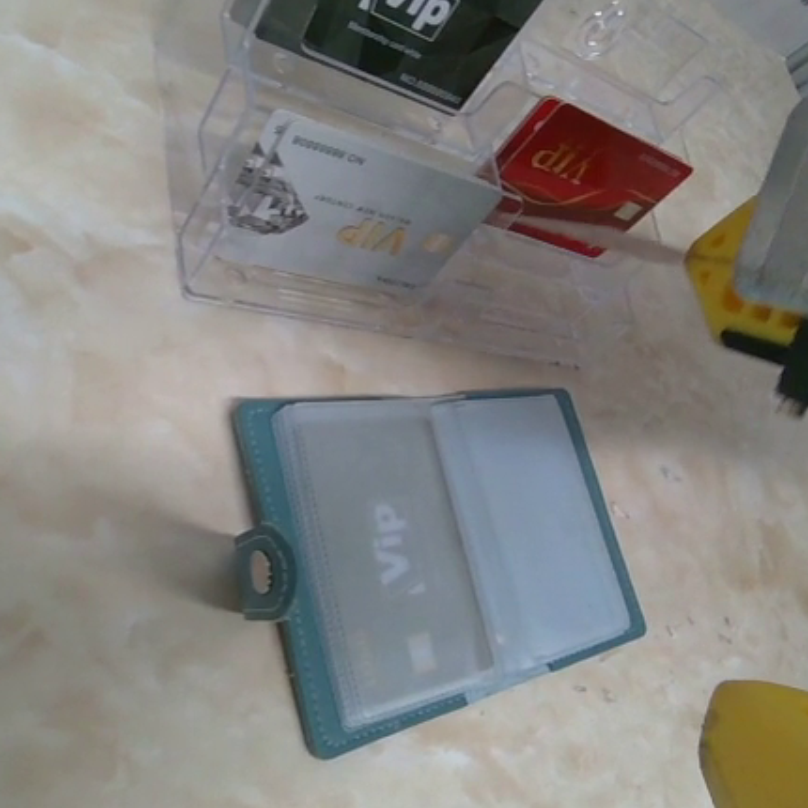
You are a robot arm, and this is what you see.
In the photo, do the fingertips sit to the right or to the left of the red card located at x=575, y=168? Left.
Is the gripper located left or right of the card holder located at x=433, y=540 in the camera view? Left.
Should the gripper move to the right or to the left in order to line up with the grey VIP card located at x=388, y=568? Right.
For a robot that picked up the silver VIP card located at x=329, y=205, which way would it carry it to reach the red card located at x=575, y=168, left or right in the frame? Right.
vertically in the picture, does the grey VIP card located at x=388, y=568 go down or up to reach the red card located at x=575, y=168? Up.
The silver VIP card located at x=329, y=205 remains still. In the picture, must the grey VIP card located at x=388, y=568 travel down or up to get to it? Up.
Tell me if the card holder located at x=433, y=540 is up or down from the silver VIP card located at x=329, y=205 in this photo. Down.
